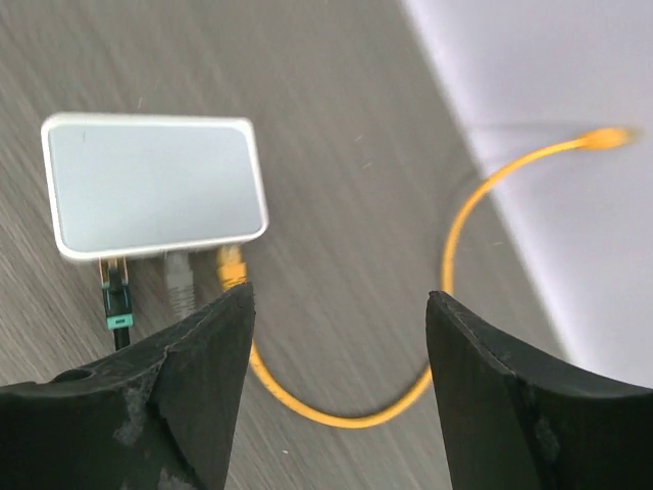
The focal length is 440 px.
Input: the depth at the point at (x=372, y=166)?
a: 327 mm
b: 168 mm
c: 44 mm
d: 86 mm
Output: a
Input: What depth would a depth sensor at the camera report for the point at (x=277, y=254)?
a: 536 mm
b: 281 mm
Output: b
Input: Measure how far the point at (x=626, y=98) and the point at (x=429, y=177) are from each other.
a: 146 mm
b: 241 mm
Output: a
